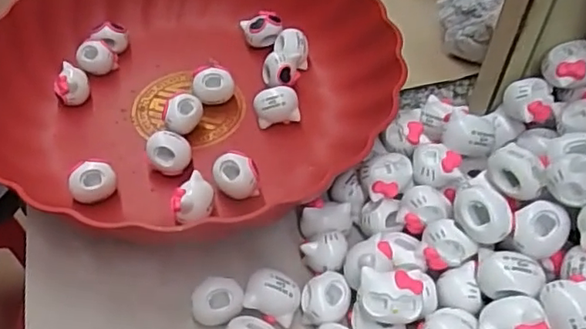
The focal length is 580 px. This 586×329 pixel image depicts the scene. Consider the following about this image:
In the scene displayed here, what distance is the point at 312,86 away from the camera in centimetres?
38.6

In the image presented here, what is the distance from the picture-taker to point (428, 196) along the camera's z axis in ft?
0.949

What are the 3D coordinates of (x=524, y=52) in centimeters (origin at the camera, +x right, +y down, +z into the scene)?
(11.0, -5.5, 30.5)

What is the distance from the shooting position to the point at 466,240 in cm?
27.7

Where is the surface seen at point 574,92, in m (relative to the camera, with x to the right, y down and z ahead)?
(0.134, -0.036, 0.309)

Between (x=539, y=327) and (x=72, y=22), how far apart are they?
31.1 centimetres

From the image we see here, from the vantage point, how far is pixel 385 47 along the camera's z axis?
34.8cm

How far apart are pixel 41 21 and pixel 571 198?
31.1 centimetres

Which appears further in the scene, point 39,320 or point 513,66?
point 513,66

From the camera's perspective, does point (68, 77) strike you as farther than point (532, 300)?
Yes

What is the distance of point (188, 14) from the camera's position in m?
0.408

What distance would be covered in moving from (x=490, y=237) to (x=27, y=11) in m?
0.297

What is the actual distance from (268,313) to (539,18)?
186mm

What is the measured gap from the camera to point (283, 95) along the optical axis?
0.343 m

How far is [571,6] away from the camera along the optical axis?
29.0 cm

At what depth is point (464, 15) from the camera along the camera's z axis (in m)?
0.385

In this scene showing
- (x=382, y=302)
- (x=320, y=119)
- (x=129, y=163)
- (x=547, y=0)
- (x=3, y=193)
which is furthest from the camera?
(x=3, y=193)

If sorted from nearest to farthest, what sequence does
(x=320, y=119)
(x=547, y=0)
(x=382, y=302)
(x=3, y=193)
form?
(x=382, y=302) → (x=547, y=0) → (x=320, y=119) → (x=3, y=193)

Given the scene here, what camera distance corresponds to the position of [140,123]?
0.353 m

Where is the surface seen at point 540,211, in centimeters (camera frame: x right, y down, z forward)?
(10.4, 2.0, 27.3)

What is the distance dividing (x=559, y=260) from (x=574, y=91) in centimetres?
8.6

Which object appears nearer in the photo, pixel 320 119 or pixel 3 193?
pixel 320 119

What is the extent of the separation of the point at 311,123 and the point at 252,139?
1.60 inches
